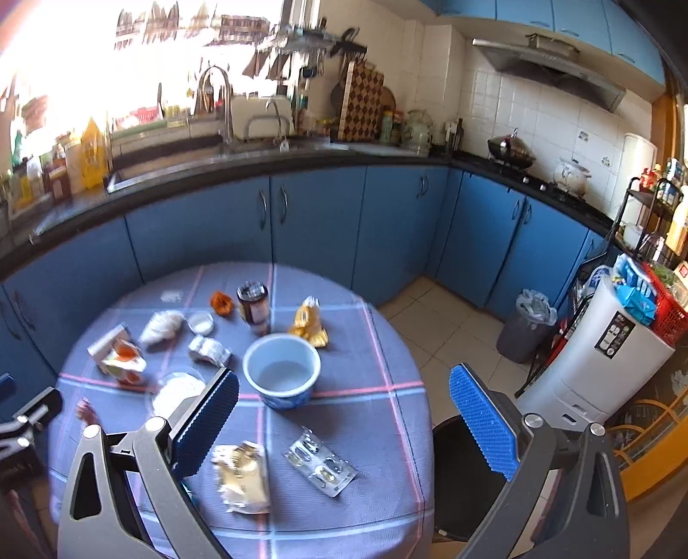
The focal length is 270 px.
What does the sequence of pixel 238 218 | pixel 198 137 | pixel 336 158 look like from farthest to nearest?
pixel 198 137
pixel 336 158
pixel 238 218

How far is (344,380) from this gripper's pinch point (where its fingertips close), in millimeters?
211

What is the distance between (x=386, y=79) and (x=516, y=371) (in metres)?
1.841

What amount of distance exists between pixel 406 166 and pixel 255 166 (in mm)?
648

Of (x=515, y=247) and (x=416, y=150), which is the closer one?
(x=515, y=247)

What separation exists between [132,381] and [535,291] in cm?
157.3

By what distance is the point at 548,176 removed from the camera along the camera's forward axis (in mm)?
1202

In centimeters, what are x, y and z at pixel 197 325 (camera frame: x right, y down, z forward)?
(-22.8, 5.2, 36.8)

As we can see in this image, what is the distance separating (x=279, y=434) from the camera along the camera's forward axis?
0.845 ft

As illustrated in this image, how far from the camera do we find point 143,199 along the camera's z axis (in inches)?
15.97

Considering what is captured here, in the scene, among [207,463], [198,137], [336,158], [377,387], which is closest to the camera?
[207,463]

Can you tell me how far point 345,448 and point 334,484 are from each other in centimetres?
4.6

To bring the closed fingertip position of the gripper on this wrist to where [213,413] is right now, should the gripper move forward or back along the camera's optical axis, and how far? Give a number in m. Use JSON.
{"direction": "back", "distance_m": 0.047}

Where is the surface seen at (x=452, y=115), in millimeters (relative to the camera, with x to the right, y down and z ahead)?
(759, -1236, 1425)

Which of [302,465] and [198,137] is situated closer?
[302,465]

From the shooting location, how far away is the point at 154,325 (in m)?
0.325

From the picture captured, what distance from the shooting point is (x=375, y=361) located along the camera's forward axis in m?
0.355

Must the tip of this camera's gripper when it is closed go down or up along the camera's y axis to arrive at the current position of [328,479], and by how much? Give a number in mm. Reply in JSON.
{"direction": "down", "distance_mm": 152}

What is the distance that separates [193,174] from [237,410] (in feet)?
1.590

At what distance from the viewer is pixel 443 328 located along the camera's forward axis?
1310 millimetres

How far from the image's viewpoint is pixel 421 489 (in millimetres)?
213

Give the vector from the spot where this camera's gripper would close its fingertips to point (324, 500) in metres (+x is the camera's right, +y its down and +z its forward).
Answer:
(-0.020, 0.168, 0.072)

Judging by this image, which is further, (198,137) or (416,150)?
(416,150)

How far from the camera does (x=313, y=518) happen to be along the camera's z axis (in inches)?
7.25

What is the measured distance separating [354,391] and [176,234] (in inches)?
19.76

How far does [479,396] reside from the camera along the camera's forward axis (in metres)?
0.084

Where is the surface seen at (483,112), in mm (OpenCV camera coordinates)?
(975, -1260, 1330)
